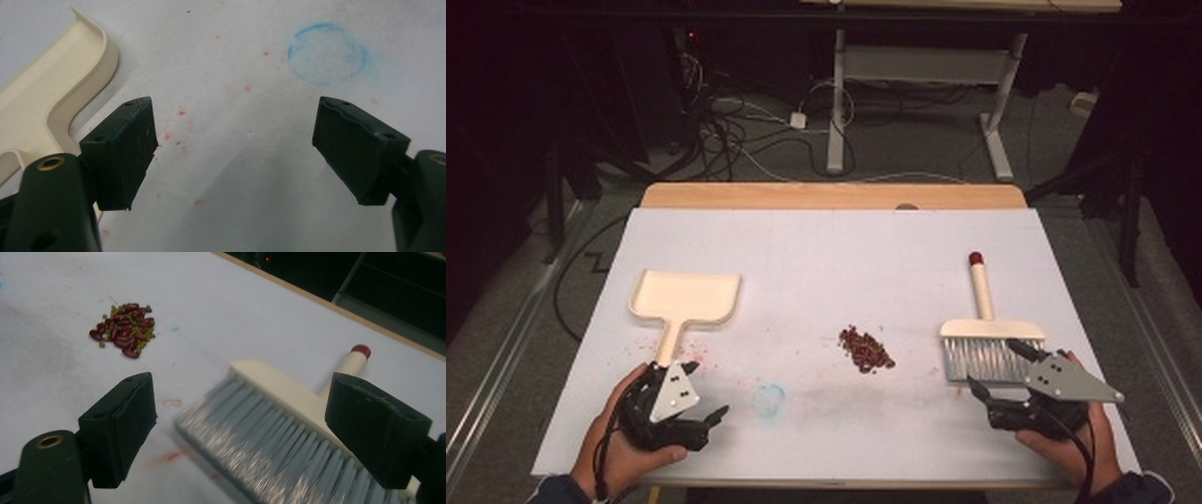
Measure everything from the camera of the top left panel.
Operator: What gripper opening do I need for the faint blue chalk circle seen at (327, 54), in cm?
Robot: ~4 cm
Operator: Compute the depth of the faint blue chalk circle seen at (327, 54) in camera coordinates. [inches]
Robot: ~6 in
